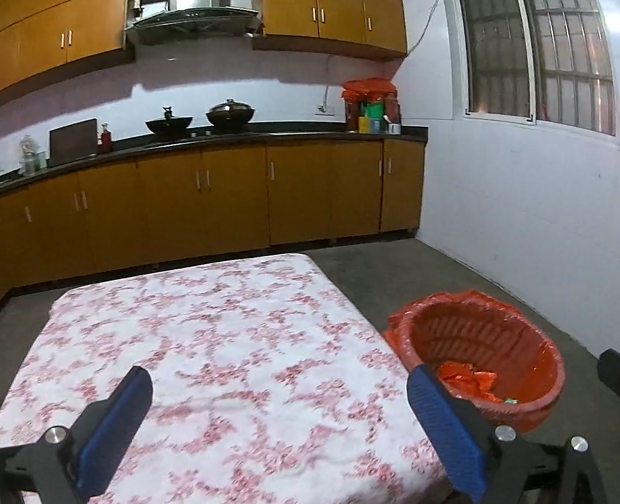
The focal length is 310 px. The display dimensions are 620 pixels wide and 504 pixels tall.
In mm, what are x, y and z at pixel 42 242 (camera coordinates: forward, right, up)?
(1381, -1630, 111)

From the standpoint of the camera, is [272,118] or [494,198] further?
[272,118]

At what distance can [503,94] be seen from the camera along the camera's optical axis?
154.2 cm

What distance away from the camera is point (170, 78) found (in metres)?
1.833

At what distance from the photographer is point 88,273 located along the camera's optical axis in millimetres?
1568

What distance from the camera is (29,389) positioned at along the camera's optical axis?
258mm

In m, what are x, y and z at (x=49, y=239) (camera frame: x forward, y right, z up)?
(1.399, -1.570, 0.125)

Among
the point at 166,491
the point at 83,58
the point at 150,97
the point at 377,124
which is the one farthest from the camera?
the point at 377,124

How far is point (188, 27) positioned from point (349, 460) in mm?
2282

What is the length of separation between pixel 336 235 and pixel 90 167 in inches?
63.80

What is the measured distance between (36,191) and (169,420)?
1.869 meters

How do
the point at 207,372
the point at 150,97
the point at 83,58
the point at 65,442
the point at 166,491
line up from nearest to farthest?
the point at 65,442 < the point at 166,491 < the point at 207,372 < the point at 83,58 < the point at 150,97

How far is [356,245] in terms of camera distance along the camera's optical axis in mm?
2192

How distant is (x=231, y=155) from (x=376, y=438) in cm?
168.8

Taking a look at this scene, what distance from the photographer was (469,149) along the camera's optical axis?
5.619 ft

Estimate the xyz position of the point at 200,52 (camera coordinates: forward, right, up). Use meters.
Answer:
(1.843, -0.752, 1.503)

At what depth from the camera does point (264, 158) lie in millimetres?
1758

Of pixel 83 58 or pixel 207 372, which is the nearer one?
pixel 207 372

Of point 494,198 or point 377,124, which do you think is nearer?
point 494,198

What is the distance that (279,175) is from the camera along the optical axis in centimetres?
183.0

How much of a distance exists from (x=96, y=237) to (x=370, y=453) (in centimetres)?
186.7

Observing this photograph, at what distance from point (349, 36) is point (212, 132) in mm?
1201

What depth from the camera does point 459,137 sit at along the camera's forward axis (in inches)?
70.06
